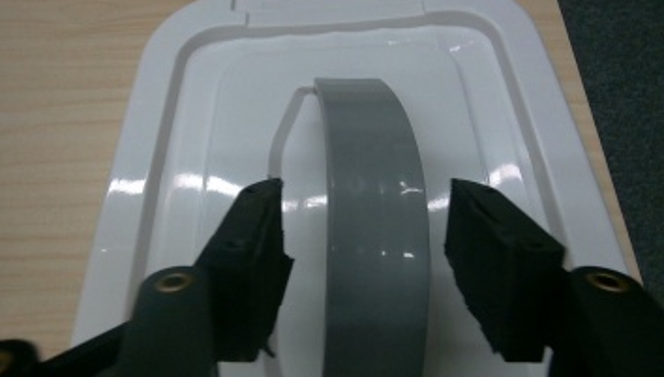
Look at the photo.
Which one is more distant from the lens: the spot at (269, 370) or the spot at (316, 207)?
The spot at (316, 207)
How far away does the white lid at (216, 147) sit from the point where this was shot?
Approx. 6.1 inches
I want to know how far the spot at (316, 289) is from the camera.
Approx. 5.0 inches
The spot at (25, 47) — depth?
Approx. 7.8 inches
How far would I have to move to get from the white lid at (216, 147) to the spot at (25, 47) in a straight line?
Approx. 5.0 inches
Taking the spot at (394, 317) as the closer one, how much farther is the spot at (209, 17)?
Approx. 3.4 inches
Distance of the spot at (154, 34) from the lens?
Approx. 7.0 inches
